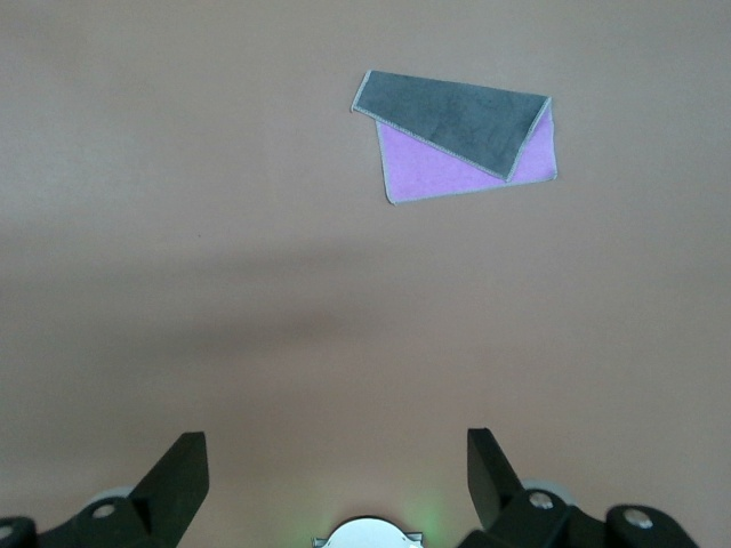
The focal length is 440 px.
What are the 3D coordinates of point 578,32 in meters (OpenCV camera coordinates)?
(0.274, -0.317, 0.570)

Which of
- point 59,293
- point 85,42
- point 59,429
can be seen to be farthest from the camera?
point 59,429

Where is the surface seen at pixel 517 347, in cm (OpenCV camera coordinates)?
(22.5, 10.8, 66.3)

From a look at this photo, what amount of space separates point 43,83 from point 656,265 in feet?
2.915

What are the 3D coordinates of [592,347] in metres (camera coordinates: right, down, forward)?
(0.337, 0.108, 0.662)

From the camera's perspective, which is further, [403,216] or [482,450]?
[403,216]

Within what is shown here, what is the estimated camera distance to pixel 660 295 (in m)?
0.643

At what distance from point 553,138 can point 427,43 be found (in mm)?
211

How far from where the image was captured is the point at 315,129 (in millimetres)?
599

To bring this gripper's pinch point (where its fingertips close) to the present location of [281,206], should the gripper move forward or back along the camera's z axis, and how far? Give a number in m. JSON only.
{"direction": "forward", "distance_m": 0.458}

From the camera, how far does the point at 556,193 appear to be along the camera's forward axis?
61.5cm

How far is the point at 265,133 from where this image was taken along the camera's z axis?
23.65 inches

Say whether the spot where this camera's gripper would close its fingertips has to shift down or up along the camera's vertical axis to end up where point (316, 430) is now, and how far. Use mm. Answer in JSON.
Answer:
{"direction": "down", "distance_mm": 185}

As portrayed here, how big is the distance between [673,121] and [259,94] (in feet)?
1.837

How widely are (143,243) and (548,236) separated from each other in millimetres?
582

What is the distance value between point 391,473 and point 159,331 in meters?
0.425

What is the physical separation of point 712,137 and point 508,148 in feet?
0.909

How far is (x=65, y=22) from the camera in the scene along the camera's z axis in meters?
0.573

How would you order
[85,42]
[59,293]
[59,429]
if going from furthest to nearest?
[59,429], [59,293], [85,42]

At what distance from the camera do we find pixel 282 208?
622mm

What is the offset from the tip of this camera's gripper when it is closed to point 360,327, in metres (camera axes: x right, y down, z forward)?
(-0.001, 0.016, 0.495)

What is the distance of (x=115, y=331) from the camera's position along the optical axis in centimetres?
66.3

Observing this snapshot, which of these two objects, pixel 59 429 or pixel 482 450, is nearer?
pixel 482 450

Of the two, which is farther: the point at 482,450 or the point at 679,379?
the point at 679,379

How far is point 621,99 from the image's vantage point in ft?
1.928

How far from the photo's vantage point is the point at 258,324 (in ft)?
2.162

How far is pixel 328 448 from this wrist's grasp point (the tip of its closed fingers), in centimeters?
58.1
